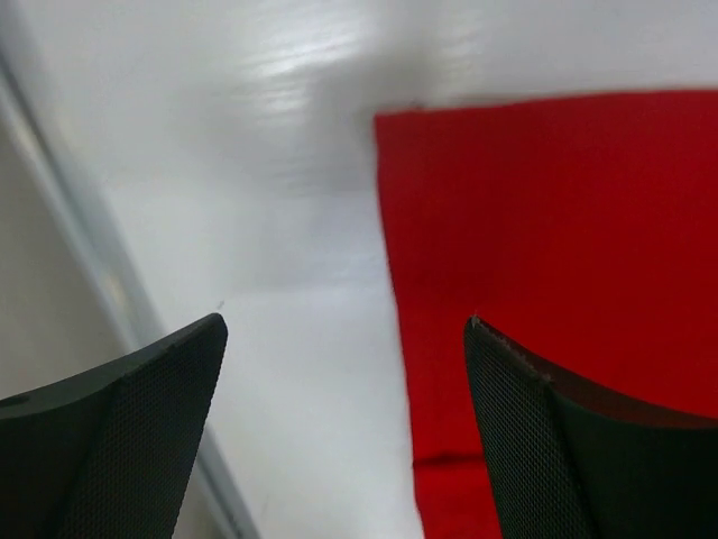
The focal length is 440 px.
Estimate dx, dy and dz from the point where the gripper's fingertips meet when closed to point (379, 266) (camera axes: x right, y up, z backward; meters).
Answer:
(0.016, 0.020, -0.068)

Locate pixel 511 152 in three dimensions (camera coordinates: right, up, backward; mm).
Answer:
(64, 51, -185)

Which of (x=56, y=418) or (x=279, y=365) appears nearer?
(x=56, y=418)

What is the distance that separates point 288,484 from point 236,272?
0.549ft

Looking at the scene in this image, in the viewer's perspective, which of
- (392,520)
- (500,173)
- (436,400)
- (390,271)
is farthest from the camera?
(392,520)

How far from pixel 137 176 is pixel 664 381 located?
0.284 metres

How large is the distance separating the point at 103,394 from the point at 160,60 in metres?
0.153

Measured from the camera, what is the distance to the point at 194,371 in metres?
0.123

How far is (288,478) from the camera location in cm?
30.2

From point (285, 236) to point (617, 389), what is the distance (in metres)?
0.192

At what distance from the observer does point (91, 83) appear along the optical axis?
0.188 meters

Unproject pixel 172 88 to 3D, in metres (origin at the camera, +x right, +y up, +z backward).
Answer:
(-0.079, 0.079, -0.186)

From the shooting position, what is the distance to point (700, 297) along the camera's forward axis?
8.10 inches

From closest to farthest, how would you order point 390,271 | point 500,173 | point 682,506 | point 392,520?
1. point 682,506
2. point 500,173
3. point 390,271
4. point 392,520

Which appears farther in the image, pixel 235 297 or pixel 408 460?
pixel 408 460

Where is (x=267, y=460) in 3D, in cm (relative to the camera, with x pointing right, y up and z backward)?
(-6.1, -12.6, -29.4)

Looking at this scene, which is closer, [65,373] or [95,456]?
[95,456]

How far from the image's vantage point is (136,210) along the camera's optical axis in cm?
21.4

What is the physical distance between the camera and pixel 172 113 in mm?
191

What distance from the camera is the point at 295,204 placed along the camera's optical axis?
20.6 centimetres

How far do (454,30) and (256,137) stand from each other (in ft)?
0.301

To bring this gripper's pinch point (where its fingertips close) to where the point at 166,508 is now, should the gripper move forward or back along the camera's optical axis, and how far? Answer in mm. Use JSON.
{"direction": "back", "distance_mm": 43}

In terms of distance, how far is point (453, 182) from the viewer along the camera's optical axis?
0.635 ft

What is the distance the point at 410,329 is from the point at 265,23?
6.10 inches

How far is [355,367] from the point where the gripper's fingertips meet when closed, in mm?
106

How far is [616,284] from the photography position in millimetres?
207

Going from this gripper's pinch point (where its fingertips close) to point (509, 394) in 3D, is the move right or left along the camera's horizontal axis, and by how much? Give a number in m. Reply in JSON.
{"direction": "right", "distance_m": 0.042}
